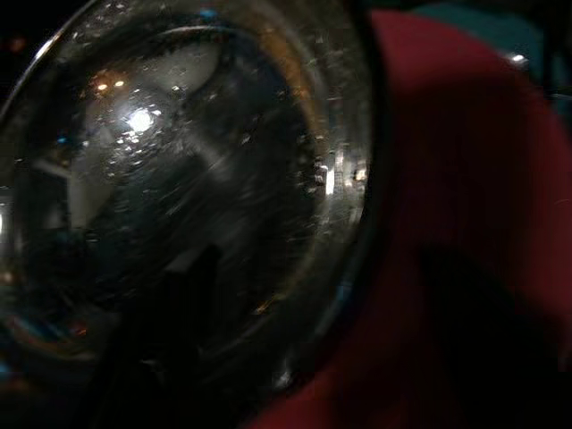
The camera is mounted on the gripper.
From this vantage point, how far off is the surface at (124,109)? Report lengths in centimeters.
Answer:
16.7cm
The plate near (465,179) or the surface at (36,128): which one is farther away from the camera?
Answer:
The surface at (36,128)
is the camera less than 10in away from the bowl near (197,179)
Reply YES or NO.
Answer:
YES
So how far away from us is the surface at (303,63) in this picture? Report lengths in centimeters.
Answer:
12.8cm
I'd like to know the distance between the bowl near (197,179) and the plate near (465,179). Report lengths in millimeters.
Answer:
101mm
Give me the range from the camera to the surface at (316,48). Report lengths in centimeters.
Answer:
12.2cm
